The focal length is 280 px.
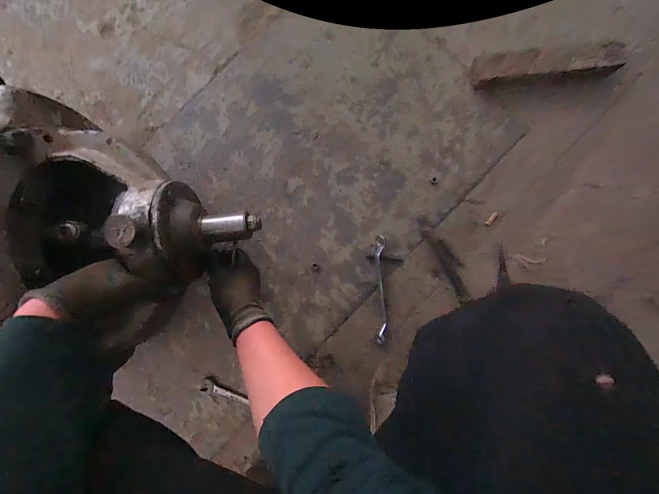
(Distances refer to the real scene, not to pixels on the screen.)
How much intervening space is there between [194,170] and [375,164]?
0.44 m

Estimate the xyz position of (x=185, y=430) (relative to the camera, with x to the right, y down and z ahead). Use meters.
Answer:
(-0.334, 0.425, 0.648)

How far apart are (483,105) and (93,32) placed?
39.48 inches

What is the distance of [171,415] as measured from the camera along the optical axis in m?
0.65

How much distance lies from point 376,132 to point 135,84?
24.26 inches

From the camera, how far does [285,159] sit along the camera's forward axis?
0.69 metres

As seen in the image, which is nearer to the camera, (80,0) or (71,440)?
(71,440)

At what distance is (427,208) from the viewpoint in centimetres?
67.6

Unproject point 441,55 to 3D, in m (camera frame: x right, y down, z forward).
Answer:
(0.276, -0.473, 0.694)

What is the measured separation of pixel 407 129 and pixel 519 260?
428 millimetres

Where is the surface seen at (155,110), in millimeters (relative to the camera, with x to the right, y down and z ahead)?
(-433, -339, 699)

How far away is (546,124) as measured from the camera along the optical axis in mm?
688

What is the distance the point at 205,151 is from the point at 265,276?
0.34 m

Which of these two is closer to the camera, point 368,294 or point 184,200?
point 184,200

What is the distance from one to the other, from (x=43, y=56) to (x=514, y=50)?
1.16m

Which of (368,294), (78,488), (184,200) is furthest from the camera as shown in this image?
(368,294)

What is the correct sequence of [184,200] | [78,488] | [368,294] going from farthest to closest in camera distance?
[368,294] > [184,200] > [78,488]

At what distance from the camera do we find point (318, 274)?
67.7 centimetres

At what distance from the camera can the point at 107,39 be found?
711 mm

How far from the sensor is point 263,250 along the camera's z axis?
2.244 ft

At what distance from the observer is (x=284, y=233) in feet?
2.25

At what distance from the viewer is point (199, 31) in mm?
707

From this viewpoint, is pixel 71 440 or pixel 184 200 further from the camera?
pixel 184 200
